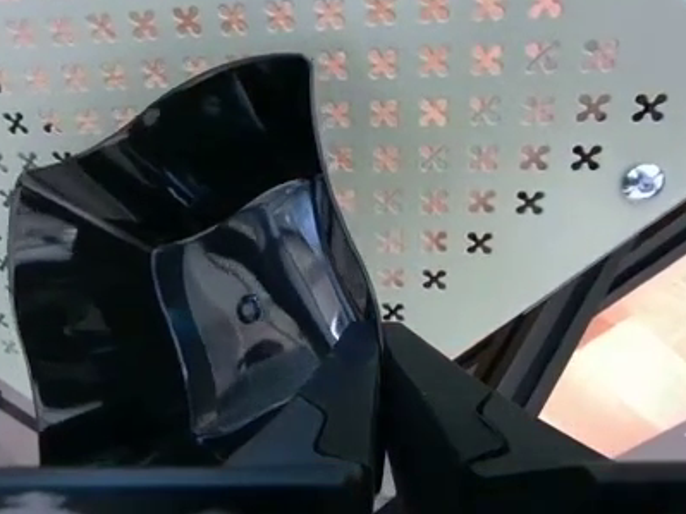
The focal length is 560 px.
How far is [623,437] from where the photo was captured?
0.36m

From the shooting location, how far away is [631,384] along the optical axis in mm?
338

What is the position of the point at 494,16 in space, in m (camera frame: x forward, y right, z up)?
(0.117, 0.032, 0.050)

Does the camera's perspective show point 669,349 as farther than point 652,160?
Yes

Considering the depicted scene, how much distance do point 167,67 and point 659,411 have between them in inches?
13.63

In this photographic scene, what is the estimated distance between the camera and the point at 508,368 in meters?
0.20

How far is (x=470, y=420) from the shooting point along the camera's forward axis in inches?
2.75

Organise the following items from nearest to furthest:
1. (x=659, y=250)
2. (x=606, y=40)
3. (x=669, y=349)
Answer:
1. (x=606, y=40)
2. (x=659, y=250)
3. (x=669, y=349)

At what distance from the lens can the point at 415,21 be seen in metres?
0.12

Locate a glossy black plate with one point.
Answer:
(202, 277)

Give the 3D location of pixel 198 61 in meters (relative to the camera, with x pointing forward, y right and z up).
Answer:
(0.135, -0.035, 0.047)

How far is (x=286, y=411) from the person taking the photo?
0.07m

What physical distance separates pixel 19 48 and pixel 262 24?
6.6 cm

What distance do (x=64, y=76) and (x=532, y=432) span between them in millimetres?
139

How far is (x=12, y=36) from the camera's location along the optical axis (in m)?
0.14

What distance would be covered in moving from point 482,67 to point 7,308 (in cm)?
16.9

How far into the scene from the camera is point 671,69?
0.377ft
